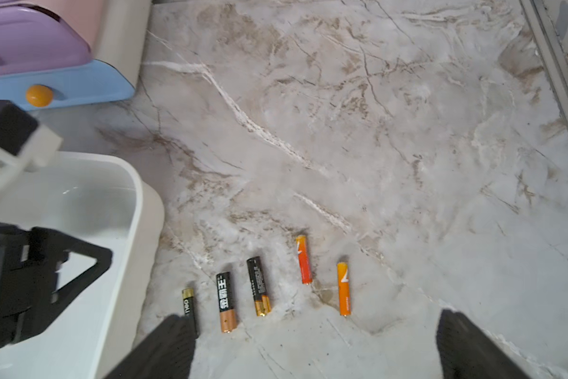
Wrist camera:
The orange battery seen at (x=340, y=266) lies roughly 223 millimetres from the fingertips.
Compared with the fingertips, the black-and-copper cylindrical battery seen at (x=254, y=268) sits off to the side by 62 millimetres left.
The forward distance from the fingertips along the gripper's axis to the black-and-copper cylindrical battery seen at (x=254, y=268) is 166 millimetres.
